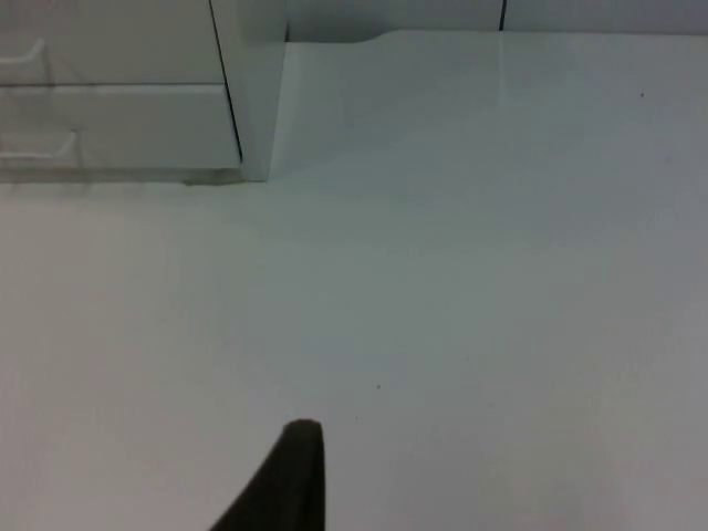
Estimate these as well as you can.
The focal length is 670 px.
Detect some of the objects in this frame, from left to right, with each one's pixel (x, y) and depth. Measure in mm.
white drawer cabinet: [59, 41], 480 mm
white drawer cabinet: [187, 126], 534 mm

